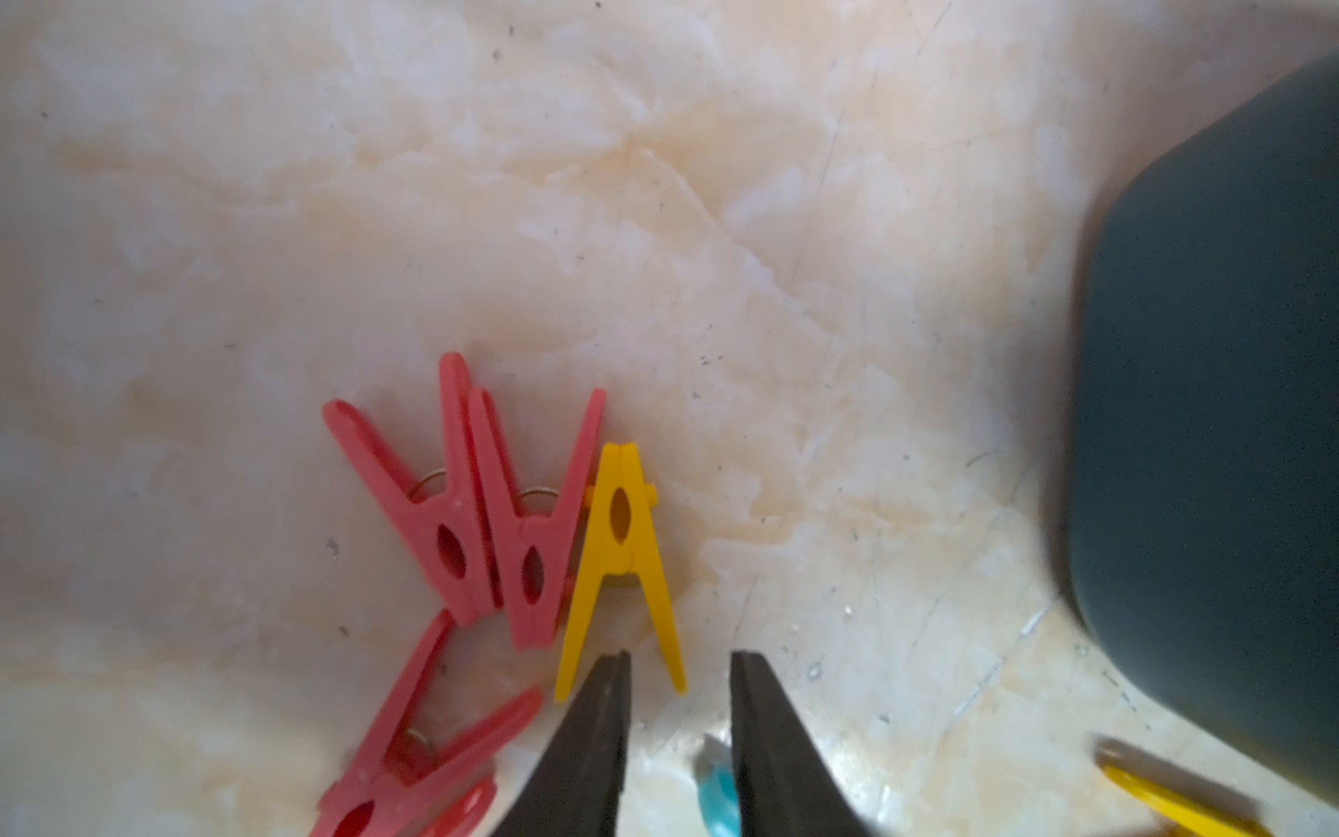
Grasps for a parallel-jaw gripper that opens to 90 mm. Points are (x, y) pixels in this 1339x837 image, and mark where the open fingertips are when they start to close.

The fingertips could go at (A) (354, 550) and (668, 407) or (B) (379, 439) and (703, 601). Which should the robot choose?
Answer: A

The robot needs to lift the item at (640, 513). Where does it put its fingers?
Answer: [[414, 623], [674, 427]]

